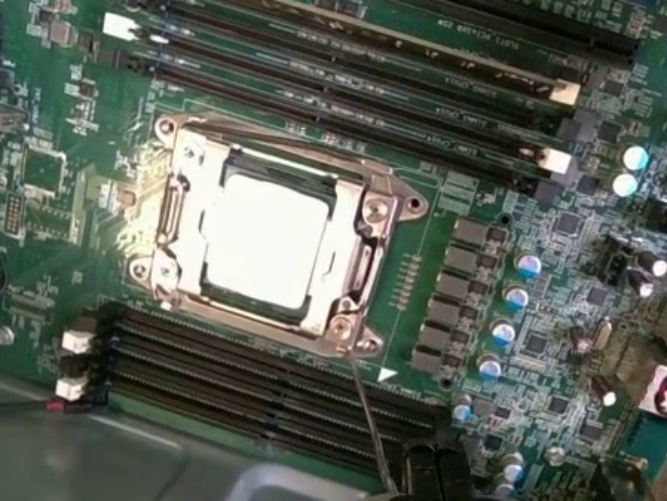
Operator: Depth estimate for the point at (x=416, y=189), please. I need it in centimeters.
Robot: 21.0 cm.
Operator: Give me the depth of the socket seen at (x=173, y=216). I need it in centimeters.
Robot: 22.3 cm.
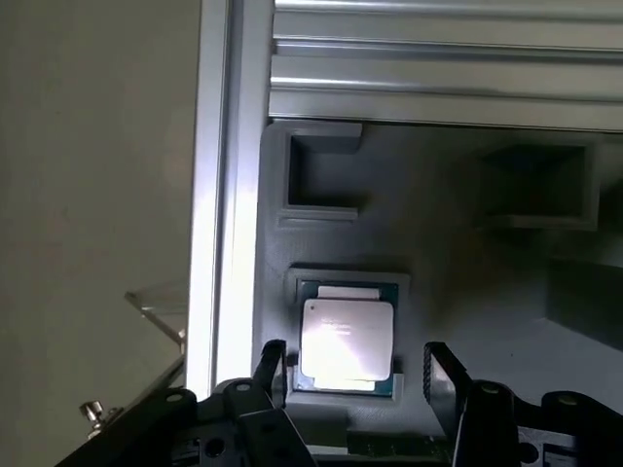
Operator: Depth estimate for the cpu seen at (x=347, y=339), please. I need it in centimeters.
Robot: 17.5 cm.
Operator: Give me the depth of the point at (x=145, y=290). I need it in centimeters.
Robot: 101.7 cm.
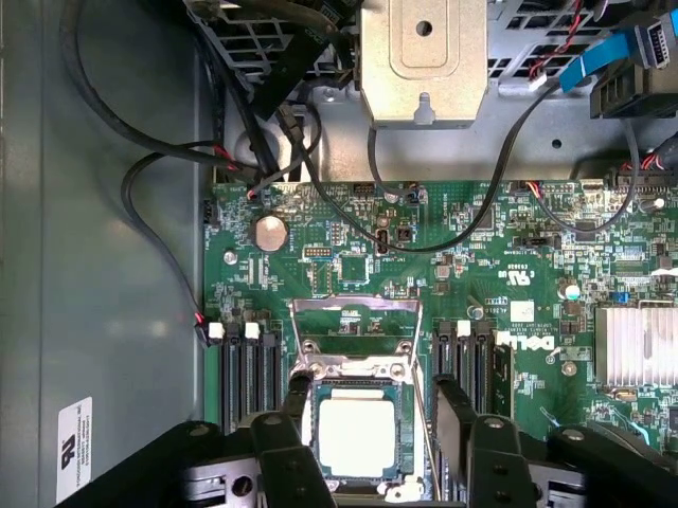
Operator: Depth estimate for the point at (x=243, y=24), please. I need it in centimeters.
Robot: 19.0 cm.
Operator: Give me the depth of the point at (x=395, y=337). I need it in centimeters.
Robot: 24.3 cm.
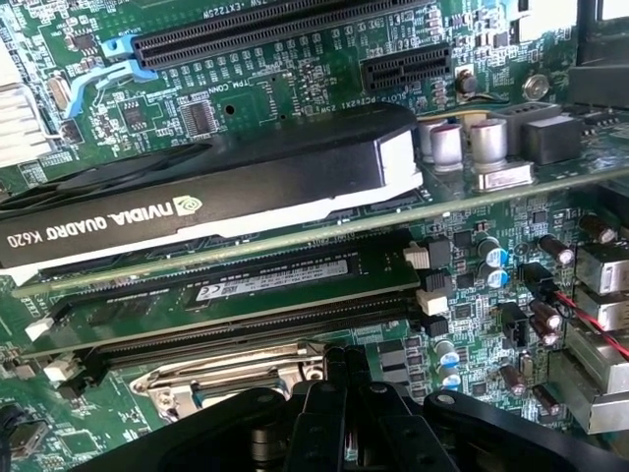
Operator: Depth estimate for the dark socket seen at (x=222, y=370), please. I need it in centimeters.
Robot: 17.0 cm.
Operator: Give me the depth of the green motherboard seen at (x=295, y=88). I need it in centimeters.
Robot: 12.5 cm.
